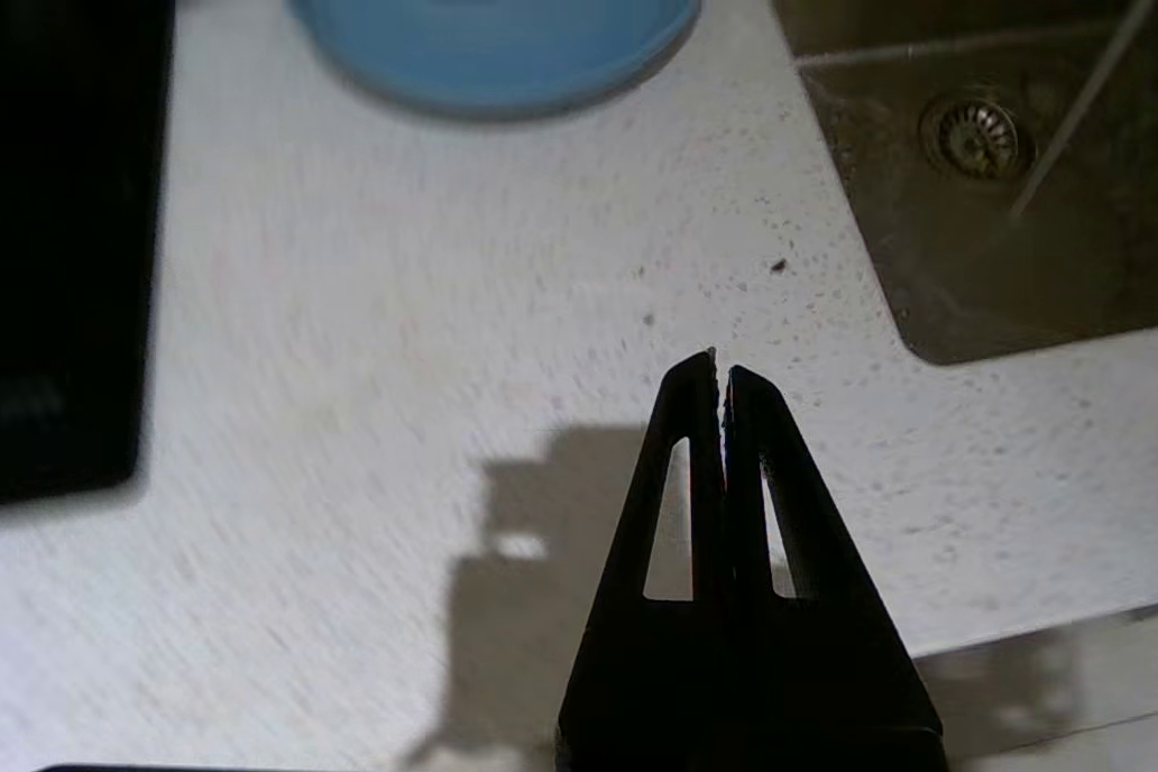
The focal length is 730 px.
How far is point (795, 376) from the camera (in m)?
0.267
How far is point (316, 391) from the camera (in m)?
0.256
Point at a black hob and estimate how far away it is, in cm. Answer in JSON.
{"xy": [30, 248], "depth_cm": 27.0}
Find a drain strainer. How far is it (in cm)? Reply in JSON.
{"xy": [973, 136], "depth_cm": 33.3}
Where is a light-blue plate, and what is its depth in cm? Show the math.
Pixel: (495, 51)
Endpoints: (327, 61), (665, 61)
Apparent span = 665 - 327 = 338 px
Real span ≈ 14.6 cm
Depth = focal length * real span / apparent span = 730 * 14.6 / 338 = 31.5 cm
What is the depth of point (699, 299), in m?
0.278
